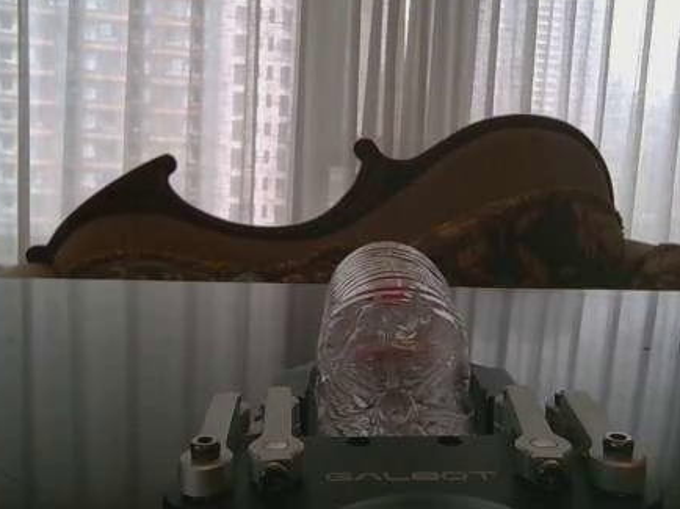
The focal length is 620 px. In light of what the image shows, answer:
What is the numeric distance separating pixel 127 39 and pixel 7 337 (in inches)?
80.60

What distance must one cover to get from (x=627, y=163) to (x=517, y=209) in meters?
1.262

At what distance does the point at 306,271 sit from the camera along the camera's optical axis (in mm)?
1555

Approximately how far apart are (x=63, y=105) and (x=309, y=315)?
2.045 m

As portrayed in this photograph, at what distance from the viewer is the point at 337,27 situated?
2279 millimetres

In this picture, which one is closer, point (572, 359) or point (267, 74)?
point (572, 359)

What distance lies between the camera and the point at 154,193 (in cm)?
167.6

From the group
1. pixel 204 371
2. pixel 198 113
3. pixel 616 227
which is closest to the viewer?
pixel 204 371

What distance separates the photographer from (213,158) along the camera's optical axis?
2.265 m

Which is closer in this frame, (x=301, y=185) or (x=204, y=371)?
(x=204, y=371)

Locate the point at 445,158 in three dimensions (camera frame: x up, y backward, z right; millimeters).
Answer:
(282, -1801, 310)

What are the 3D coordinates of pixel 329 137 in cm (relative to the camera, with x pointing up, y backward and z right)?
(44.7, -233.5, -3.8)

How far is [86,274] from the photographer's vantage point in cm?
140.5

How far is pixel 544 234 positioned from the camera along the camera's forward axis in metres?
1.584

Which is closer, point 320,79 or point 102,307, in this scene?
point 102,307

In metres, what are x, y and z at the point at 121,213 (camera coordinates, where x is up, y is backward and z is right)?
(0.109, -1.655, -0.582)

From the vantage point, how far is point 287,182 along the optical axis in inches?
91.53

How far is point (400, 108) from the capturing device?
2373 millimetres

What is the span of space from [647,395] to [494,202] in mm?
1384

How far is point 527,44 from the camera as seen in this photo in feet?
7.970

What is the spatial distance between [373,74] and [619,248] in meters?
1.163

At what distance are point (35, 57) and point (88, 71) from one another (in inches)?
6.91

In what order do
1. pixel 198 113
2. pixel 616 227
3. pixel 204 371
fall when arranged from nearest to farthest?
pixel 204 371 < pixel 616 227 < pixel 198 113
